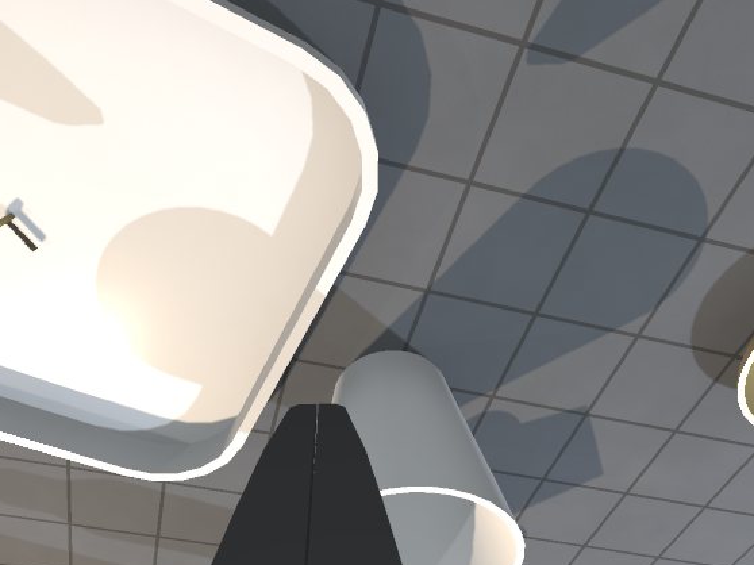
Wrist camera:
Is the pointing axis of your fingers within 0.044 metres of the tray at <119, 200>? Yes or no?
No
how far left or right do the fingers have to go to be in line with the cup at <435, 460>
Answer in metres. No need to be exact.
Just about 0.04 metres to the right.
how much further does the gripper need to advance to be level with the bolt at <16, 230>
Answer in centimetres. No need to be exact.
About 8 centimetres.
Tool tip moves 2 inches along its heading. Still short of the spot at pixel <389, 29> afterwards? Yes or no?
Yes
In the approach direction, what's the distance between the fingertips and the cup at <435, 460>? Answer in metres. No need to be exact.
Estimated 0.01 metres.
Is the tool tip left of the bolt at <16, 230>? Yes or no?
No
